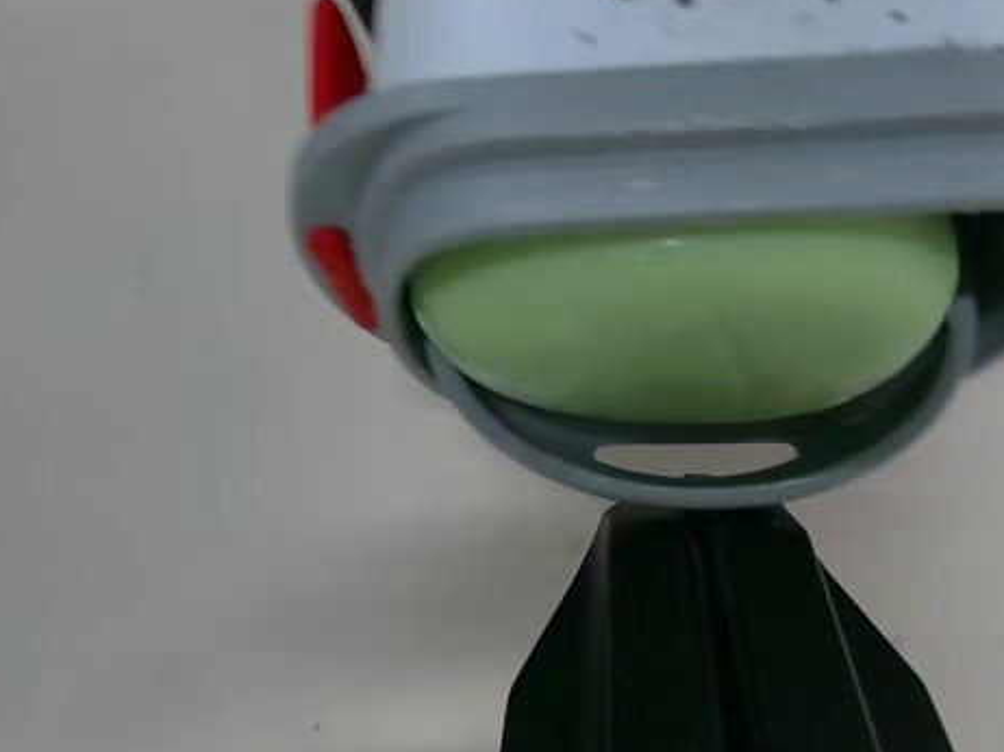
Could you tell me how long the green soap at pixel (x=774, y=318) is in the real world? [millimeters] Roughly 43 mm at its longest.
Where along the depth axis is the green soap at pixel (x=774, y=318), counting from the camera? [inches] That's 2.7 in.
